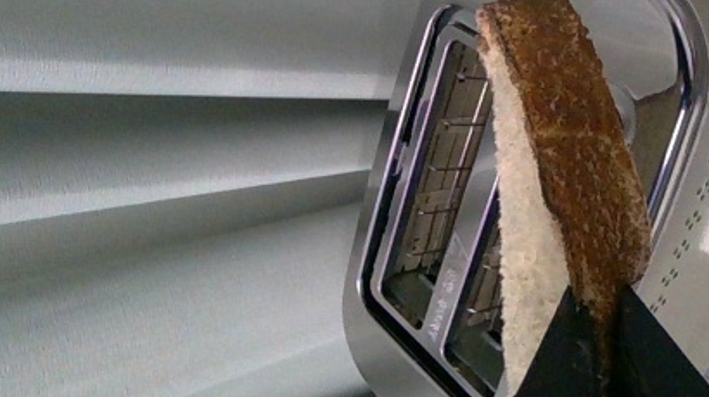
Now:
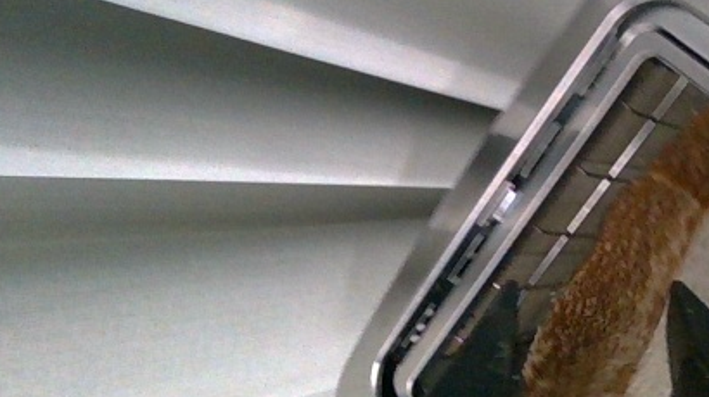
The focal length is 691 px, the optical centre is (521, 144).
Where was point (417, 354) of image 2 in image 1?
[378, 267]
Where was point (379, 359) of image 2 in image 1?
[359, 278]
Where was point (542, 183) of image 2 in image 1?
[418, 139]
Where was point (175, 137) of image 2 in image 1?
[195, 166]
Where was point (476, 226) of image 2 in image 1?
[392, 177]
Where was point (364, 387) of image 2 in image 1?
[355, 298]
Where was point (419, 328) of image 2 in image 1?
[377, 251]
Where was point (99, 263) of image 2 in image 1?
[173, 259]
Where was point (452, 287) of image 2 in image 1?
[388, 218]
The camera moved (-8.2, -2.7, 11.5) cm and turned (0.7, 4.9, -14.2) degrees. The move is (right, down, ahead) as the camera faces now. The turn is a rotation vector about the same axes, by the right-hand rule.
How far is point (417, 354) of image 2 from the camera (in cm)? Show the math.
Same point in image 1: (378, 267)
Lens distortion: small
Corrected for the turn = (378, 267) rotated by (-0.7, -4.9, 14.2) degrees = (288, 231)
Parallax in x = 288 − 417 = -129 px
Pixels from centre = 288 − 521 = -233 px
Depth = (focal length × move right − pixels from centre × move ahead) ÷ parallax = (691 × (-8.2) − (-233) × 11.5) ÷ (-129) = (-5666.2 − (-2679.5)) ÷ (-129) = -2986.7 ÷ (-129) = 23.2 cm
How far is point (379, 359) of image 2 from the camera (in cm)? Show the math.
Same point in image 1: (359, 278)
Lens distortion: small
Corrected for the turn = (359, 278) rotated by (-0.7, -4.9, 14.2) degrees = (265, 238)
Parallax in y = 238 − 359 = -121 px
Pixels from centre = 238 − 144 = 94 px
Depth = (focal length × move down − pixels from centre × move ahead) ÷ parallax = (691 × (-2.7) − 94 × 11.5) ÷ (-121) = (-1865.7 − 1081) ÷ (-121) = -2946.7 ÷ (-121) = 24.4 cm
